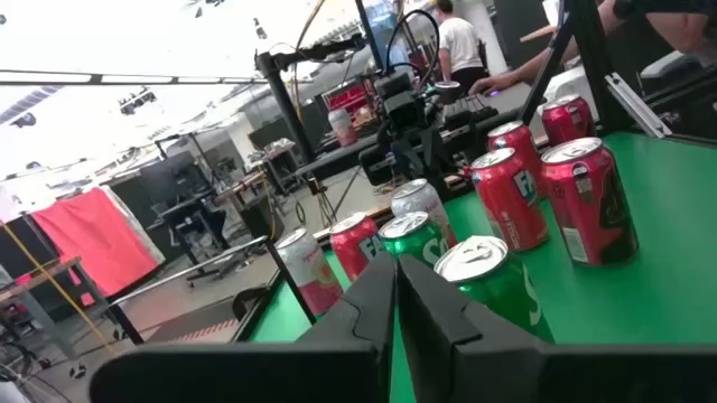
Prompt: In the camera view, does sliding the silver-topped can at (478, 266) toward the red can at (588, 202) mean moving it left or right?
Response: right

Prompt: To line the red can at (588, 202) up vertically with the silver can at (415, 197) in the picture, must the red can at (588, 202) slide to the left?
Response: yes

